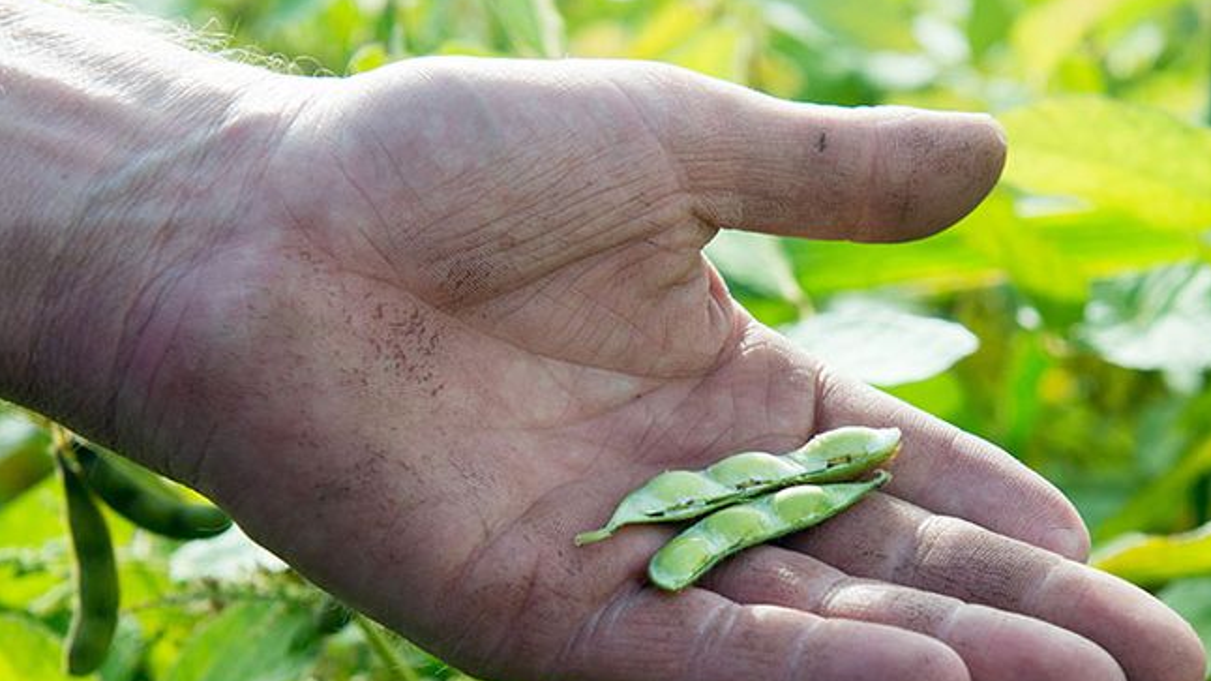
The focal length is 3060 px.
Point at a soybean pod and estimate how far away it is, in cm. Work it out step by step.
Pixel: (750, 477)
Edge pixels: (574, 539), (900, 434)
Apparent span = √((900 - 574)² + (539 - 434)²) = 342 px
Physical span ≈ 5.6 cm
Depth = focal length × physical span / apparent span = 3060 × 5.6 / 342 = 50.1 cm
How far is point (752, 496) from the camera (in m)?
0.505
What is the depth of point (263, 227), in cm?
48.9
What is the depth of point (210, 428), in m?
0.480
